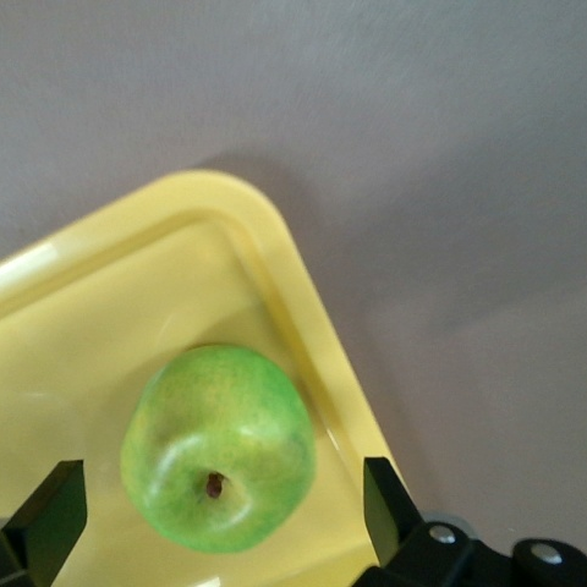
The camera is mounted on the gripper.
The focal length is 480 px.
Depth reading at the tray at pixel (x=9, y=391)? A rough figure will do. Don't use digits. Two hundred thirty-two millimetres
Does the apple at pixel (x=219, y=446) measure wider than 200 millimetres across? No
